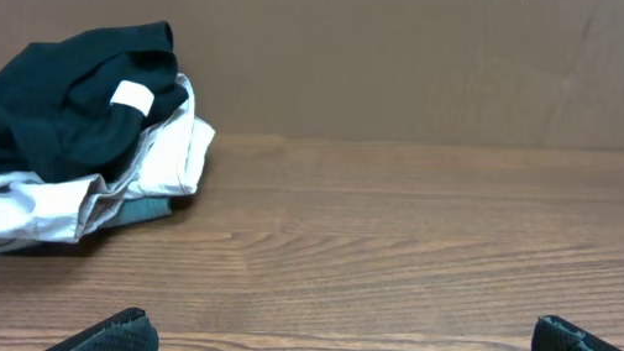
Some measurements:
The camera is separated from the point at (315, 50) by 550 mm.
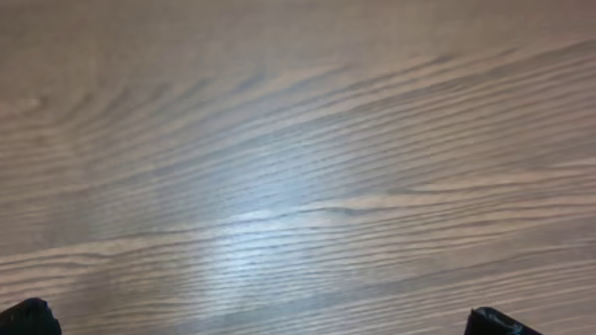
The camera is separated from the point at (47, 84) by 334 mm.
